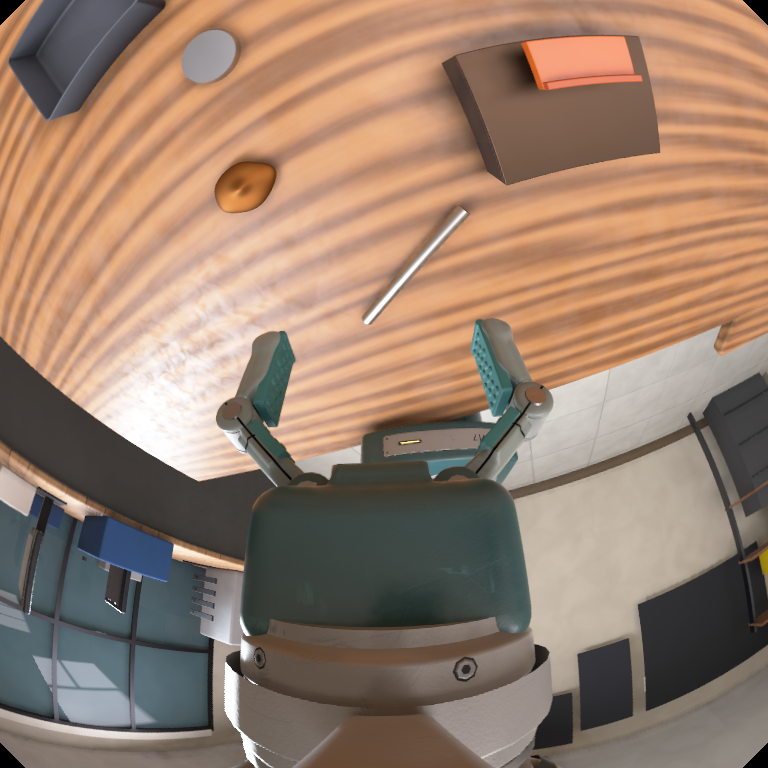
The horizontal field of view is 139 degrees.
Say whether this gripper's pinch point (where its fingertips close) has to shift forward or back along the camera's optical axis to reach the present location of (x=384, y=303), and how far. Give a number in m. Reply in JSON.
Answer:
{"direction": "forward", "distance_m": 0.245}

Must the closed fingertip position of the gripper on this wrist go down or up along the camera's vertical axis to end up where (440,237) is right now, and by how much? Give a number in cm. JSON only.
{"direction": "up", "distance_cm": 13.3}

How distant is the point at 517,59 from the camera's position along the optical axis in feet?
0.426

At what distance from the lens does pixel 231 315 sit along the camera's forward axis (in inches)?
15.12

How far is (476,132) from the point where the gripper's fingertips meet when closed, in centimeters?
24.1

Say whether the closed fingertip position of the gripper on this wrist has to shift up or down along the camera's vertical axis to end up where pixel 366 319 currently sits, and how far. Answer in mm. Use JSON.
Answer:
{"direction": "up", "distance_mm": 61}

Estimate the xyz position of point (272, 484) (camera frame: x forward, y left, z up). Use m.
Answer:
(2.247, 0.856, -0.772)

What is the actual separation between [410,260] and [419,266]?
1.2 centimetres

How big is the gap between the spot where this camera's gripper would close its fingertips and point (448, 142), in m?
0.246

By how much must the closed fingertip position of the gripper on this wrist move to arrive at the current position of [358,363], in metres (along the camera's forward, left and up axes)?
(0.345, 0.036, 0.012)

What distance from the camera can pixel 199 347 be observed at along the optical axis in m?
0.424

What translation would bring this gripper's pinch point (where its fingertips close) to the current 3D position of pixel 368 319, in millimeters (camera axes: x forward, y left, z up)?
(263, 18, 61)

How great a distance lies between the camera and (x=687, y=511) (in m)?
1.910

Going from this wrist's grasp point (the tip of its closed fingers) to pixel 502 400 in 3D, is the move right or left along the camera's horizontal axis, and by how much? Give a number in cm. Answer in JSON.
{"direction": "right", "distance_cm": 3.8}

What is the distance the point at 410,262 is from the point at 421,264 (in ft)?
0.040

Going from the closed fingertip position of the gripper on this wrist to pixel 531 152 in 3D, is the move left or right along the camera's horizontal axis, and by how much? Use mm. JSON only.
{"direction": "right", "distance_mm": 122}

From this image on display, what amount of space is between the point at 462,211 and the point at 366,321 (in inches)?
6.88

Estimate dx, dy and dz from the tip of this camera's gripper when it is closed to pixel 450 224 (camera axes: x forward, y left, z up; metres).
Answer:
(0.169, -0.068, 0.143)

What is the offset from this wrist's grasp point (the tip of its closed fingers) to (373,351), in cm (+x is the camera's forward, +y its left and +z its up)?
(32.7, 1.4, 2.8)

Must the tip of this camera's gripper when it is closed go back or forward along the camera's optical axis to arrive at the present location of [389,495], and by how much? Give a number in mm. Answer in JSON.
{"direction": "back", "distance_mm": 60}
